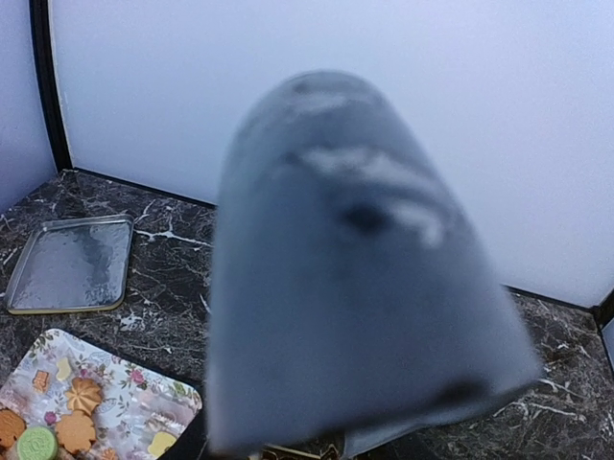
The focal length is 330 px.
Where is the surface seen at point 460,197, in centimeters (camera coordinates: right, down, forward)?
(23.3, -4.8, 43.2)

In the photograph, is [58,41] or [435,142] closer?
[435,142]

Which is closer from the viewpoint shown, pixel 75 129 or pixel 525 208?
pixel 525 208

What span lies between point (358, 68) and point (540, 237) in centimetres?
37.7

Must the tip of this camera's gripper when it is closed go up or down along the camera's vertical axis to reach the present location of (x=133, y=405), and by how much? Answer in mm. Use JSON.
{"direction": "down", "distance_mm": 116}

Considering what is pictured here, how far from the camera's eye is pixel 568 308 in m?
0.435

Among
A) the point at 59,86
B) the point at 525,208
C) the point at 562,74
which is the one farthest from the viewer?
the point at 59,86

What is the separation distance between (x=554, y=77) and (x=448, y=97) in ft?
0.504

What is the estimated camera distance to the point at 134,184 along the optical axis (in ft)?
1.879

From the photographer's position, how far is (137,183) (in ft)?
1.945

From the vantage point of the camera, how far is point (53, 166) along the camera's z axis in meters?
0.594

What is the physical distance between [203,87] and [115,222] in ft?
0.828

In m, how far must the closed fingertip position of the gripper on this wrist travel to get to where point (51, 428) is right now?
0.306

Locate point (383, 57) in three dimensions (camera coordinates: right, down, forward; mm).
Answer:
(106, -215, 361)

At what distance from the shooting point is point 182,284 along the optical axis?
0.401 meters

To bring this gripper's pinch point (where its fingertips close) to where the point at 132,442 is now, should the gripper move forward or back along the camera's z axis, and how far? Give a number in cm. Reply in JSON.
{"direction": "forward", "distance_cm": 14.1}

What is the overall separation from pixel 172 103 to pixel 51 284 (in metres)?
0.330

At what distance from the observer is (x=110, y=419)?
246 mm

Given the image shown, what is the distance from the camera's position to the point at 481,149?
1.263 ft

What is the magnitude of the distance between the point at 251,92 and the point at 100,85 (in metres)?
0.311

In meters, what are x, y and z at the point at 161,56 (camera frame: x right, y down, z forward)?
(-0.212, -0.272, 0.432)

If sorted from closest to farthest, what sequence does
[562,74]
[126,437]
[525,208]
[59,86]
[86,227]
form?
[126,437] → [562,74] → [525,208] → [86,227] → [59,86]

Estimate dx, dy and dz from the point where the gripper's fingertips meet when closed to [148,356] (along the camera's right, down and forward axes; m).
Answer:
(-0.163, 0.084, 0.220)

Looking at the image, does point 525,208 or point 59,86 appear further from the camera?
point 59,86

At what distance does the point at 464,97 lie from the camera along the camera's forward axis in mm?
356

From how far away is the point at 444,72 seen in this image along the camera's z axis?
0.347 metres

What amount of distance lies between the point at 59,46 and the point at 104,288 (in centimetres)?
49.8
